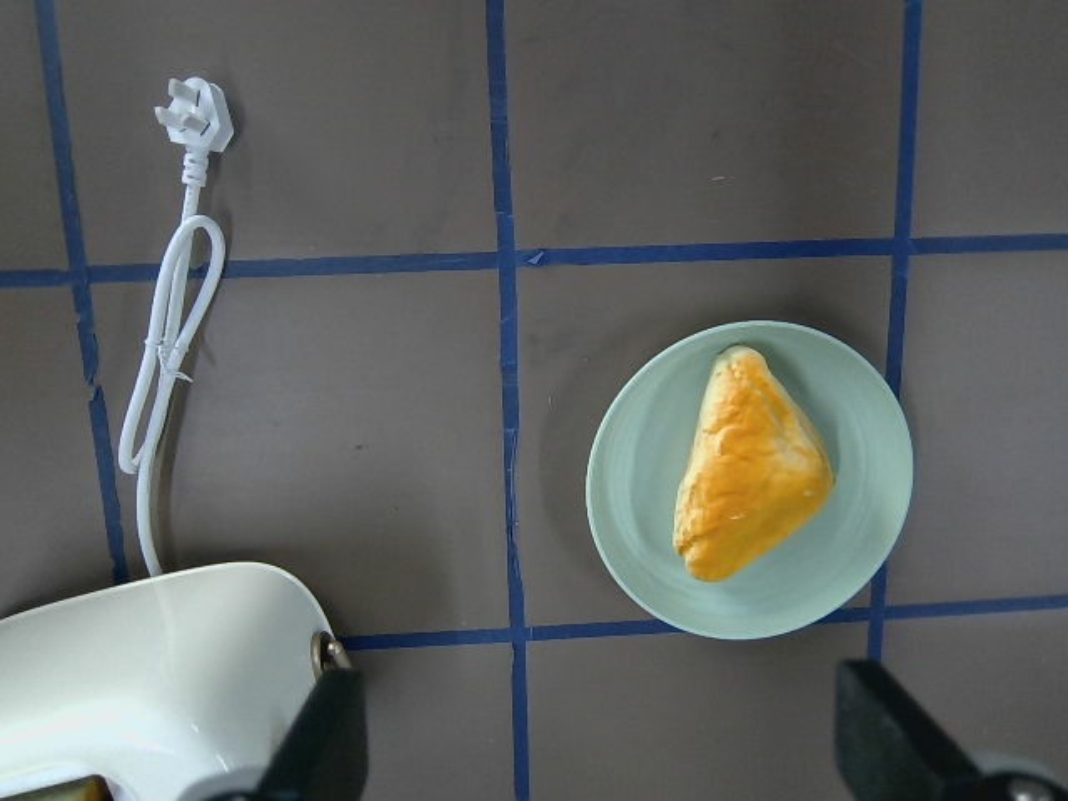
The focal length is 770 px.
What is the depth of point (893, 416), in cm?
45.7
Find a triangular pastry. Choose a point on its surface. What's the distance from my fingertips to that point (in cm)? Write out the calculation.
Where the fingertips would meet: pixel (596, 685), depth ≈ 16.0 cm
Triangular pastry: pixel (751, 464), depth ≈ 43.2 cm
Ahead = object depth - fingertip depth = 43.2 - 16.0 = 27.2 cm
Right of the fingertips ≈ 10.6 cm
Down from the fingertips ≈ -2.1 cm
Straight-line distance = √(ahead² + right² + down²) = √(27.2² + 10.6² + (-2.1)²) = 29.3 cm
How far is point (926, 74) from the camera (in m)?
0.441
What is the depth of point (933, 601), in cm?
50.9
